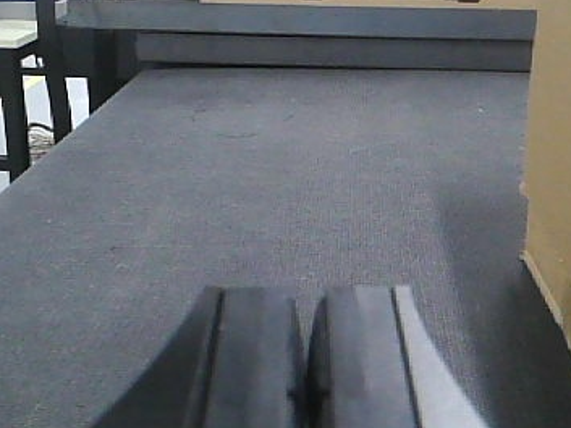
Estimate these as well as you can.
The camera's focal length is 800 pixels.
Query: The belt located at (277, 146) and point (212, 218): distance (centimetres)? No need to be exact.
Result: 17
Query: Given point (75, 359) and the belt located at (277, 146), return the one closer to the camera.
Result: point (75, 359)
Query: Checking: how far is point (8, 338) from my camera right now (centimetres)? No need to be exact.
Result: 45
